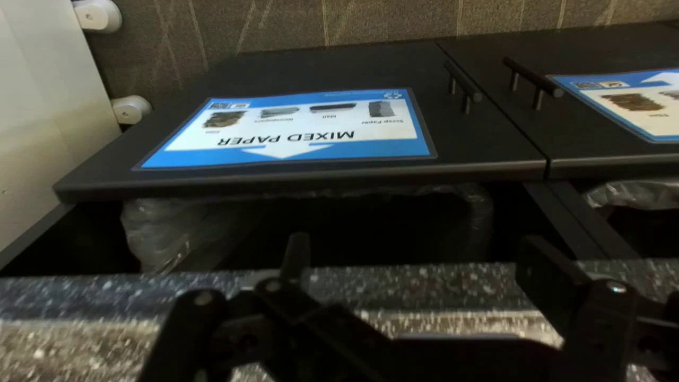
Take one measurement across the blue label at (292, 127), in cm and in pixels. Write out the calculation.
Physical size ~ 28.6 cm
Edges: (173, 133), (422, 122)
Size in pixels = sqrt((422 - 173)**2 + (133 - 122)**2) = 249 px
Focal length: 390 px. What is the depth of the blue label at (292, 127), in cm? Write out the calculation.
Depth = focal length * physical size / size in pixels = 390 * 28.6 / 249 = 44.8 cm
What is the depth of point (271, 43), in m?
0.935
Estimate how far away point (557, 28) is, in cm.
89.3
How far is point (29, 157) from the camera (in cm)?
75.2
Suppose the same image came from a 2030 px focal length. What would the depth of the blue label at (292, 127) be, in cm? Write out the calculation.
Depth = focal length * physical size / size in pixels = 2030 * 28.6 / 249 = 233.2 cm
